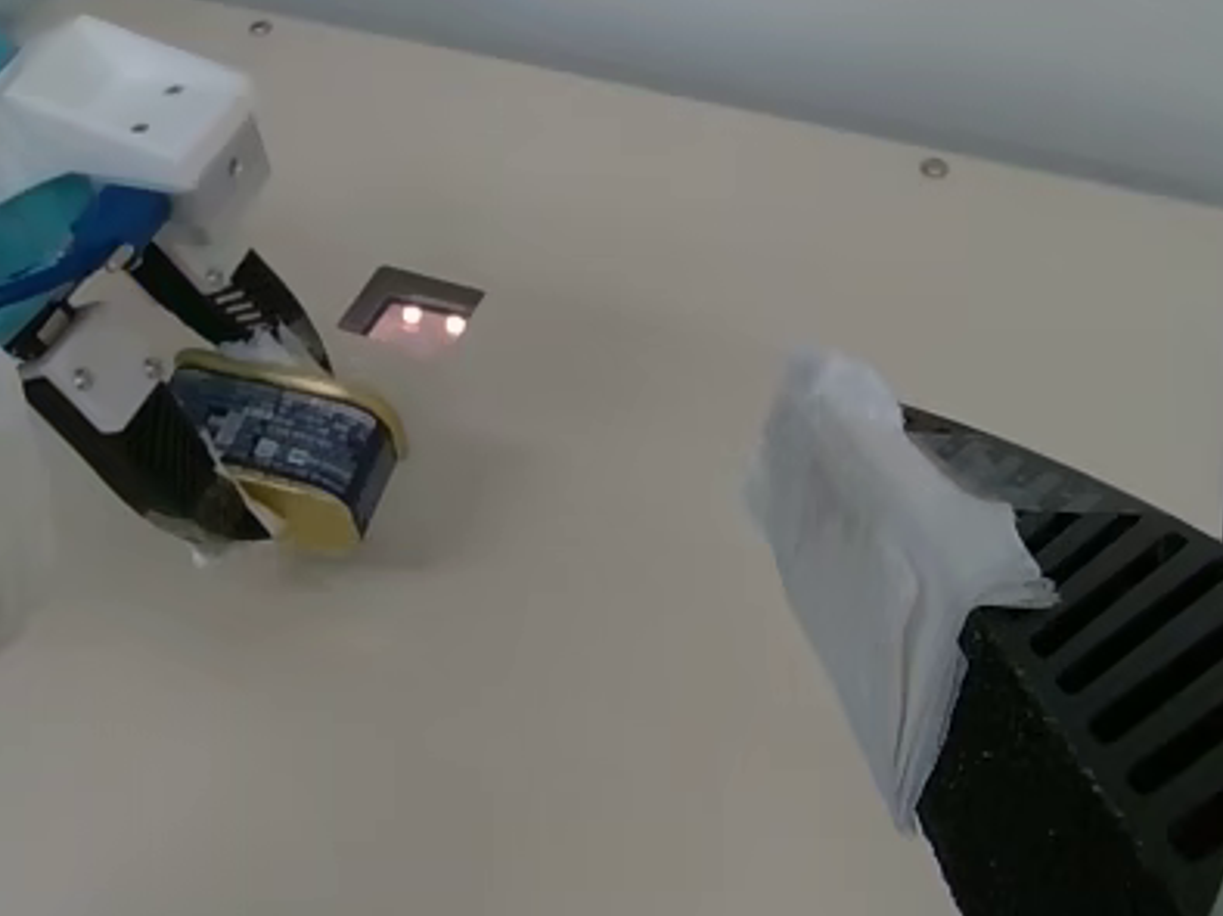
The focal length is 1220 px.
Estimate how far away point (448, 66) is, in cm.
76.9
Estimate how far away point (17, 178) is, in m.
0.37
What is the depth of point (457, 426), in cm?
57.8
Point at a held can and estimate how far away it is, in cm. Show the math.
Position in the image: (293, 445)
Opposite edges: (245, 500), (307, 368)
Span in pixels = √((307 - 245)² + (500 - 368)²) = 146 px
True span ≈ 5.4 cm
Depth = focal length · true span / span in pixels = 1220 · 5.4 / 146 = 45.1 cm
